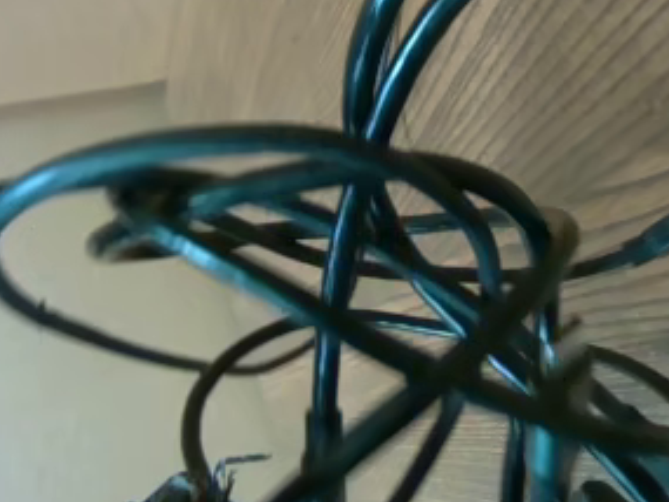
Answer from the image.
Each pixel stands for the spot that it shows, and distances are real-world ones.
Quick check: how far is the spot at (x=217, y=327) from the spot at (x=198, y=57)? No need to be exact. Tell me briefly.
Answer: About 37 cm.
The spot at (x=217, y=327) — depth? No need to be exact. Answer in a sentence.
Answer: I'd say 100 cm.
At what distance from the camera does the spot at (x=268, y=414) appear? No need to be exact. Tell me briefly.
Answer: Roughly 97 cm.
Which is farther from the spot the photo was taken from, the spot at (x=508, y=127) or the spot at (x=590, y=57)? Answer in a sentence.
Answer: I'd go with the spot at (x=508, y=127).
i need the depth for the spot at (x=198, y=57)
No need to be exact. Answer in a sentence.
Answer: I'd say 78 cm.
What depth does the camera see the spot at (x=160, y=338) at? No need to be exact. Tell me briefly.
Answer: Somewhere near 98 cm.
